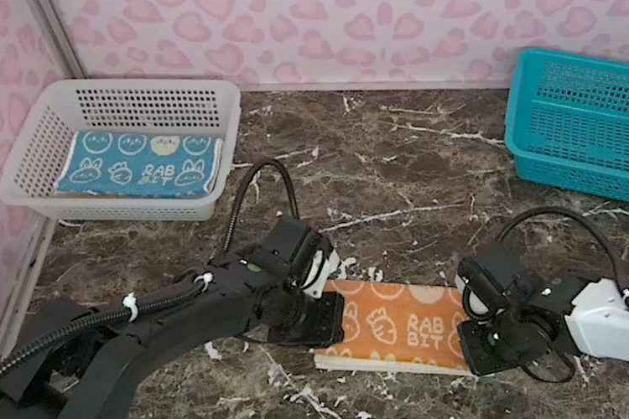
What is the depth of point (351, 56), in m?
1.214
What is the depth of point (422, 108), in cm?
119.8
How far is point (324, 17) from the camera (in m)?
1.149
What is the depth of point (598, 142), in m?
1.148
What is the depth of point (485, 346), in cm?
78.4
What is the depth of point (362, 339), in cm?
88.7
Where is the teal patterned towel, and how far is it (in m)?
(95, 162), 1.071 m
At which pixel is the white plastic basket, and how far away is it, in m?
(144, 147), 1.087 m
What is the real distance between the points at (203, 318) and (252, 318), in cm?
9.2
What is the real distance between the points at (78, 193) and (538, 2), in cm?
85.8
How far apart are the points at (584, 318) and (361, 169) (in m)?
0.561
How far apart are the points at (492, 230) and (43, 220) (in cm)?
76.8
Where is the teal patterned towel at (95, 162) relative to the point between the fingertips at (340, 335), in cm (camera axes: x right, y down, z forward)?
-42.2, -23.9, 18.5
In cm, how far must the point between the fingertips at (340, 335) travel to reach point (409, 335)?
10.0
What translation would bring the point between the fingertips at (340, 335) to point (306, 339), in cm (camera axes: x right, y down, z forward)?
-4.0, -2.4, -9.5
